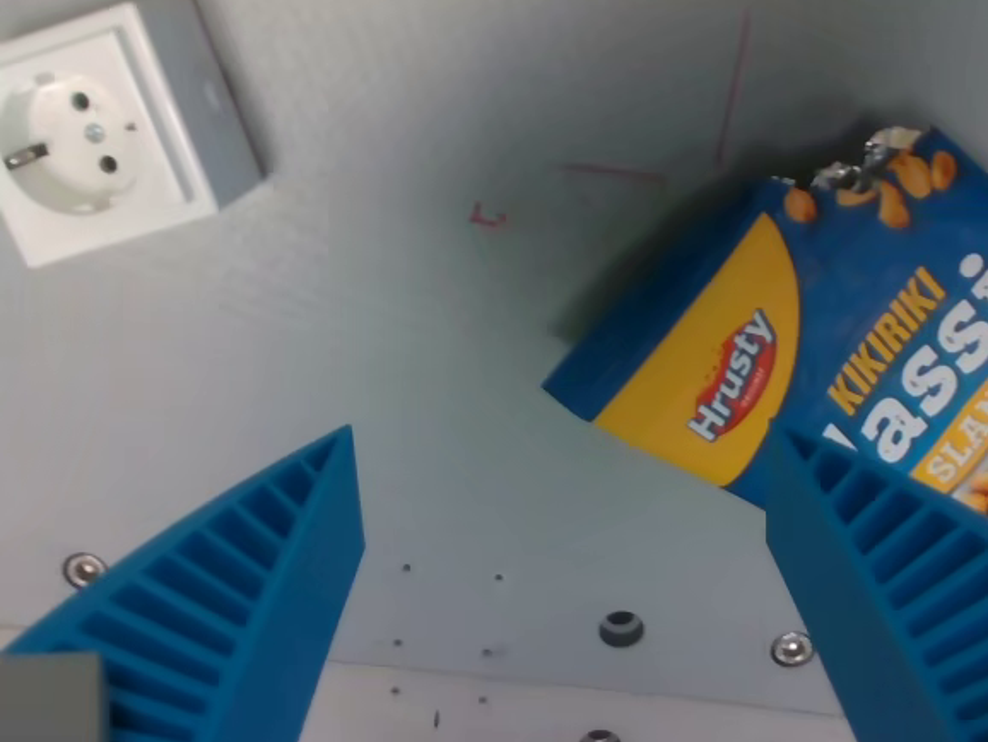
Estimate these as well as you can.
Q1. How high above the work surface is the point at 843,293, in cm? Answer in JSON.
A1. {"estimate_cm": 3.2}

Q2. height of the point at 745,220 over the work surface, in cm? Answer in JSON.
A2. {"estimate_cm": 3.2}

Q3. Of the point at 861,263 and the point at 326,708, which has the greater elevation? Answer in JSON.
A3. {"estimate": "point at 861,263"}

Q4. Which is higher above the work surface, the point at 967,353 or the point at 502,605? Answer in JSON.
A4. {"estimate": "point at 967,353"}

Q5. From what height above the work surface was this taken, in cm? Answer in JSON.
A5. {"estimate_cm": 33.9}

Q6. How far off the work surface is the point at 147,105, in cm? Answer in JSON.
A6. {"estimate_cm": 4.8}

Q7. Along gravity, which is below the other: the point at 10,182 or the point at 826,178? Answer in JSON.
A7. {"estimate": "point at 826,178"}

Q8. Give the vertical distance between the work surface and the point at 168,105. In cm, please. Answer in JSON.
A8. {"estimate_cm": 4.5}

